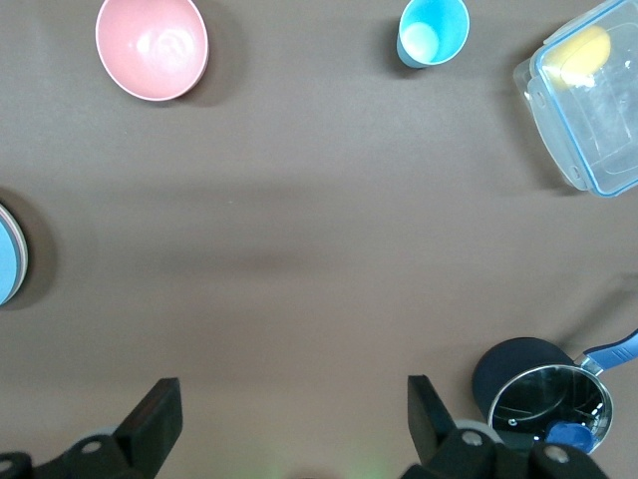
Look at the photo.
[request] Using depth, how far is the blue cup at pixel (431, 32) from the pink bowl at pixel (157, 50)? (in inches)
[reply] 14.3
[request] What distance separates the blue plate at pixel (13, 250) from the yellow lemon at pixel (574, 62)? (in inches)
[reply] 30.9
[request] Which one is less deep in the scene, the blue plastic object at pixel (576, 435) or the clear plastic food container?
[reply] clear plastic food container
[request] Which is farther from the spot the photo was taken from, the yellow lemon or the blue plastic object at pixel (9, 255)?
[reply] blue plastic object
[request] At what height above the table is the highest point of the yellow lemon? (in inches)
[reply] 2.6
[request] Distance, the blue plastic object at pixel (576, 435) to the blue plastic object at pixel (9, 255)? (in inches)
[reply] 33.5
